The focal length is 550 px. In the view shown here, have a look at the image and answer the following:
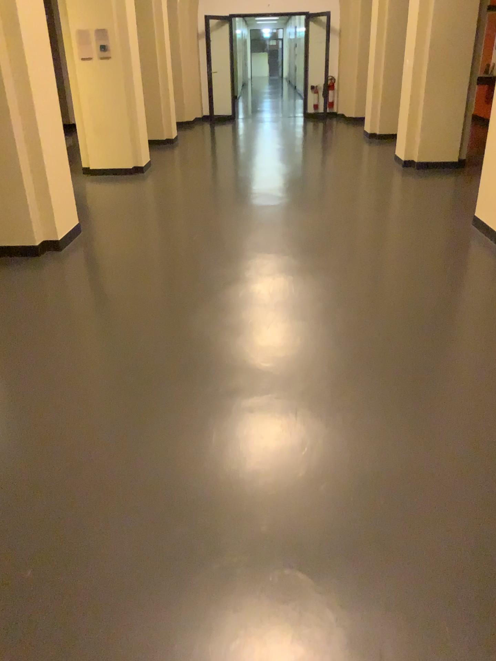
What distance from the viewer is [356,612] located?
59.6 inches

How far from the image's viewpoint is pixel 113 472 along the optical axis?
6.72 ft

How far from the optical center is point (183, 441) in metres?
2.21

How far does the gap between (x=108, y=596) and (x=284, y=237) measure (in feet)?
11.4

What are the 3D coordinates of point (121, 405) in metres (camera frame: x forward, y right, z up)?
(2.46, -0.56, -0.37)

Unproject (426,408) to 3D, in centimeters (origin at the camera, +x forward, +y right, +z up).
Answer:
(237, 78, -37)

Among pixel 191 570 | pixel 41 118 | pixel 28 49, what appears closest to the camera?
pixel 191 570

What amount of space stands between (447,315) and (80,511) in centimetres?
229

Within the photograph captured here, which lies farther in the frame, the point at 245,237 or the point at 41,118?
the point at 245,237

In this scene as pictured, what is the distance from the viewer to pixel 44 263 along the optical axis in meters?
4.22

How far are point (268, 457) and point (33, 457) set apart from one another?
916 mm

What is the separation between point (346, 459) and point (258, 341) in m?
1.04

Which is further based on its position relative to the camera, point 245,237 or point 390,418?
point 245,237

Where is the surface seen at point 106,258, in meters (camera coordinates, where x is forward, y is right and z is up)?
(4.27, -1.10, 0.51)

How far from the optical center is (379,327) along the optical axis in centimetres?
307

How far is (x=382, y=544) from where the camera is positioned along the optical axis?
1.72 metres

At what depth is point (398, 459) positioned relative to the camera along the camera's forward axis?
2.08m

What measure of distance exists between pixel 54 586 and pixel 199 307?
2007 mm

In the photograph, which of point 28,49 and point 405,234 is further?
point 405,234

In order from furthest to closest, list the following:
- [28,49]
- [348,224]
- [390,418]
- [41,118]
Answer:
[348,224] → [41,118] → [28,49] → [390,418]

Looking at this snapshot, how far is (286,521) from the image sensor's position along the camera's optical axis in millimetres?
1813

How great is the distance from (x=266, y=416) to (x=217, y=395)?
0.92 feet

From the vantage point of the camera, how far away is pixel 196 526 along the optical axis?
1800 millimetres
